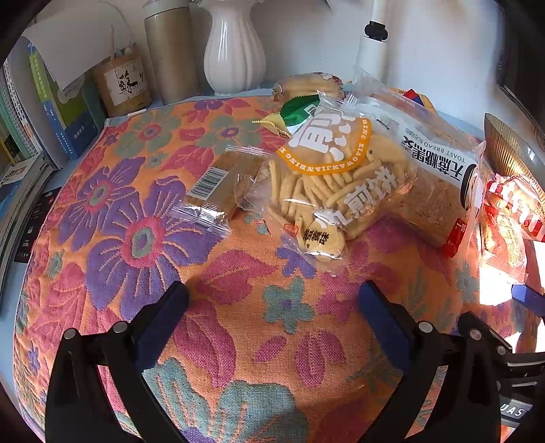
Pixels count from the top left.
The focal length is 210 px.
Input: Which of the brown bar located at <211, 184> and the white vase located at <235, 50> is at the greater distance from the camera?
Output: white vase
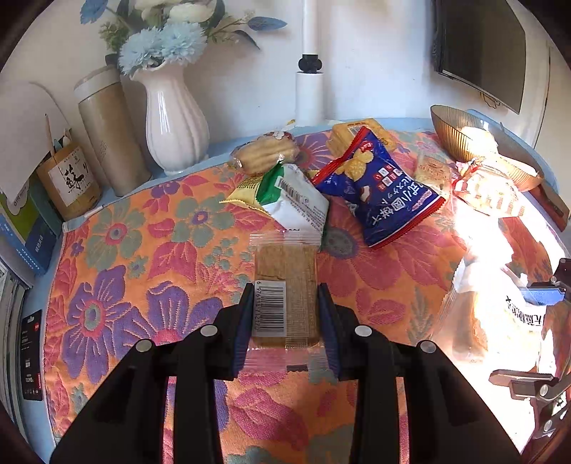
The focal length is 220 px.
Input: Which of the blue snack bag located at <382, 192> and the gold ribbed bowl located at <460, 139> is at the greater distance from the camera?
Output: gold ribbed bowl
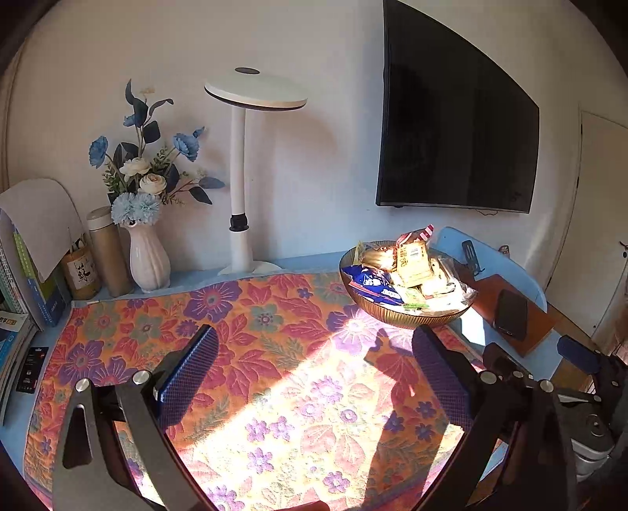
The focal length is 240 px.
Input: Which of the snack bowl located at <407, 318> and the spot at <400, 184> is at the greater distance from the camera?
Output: spot at <400, 184>
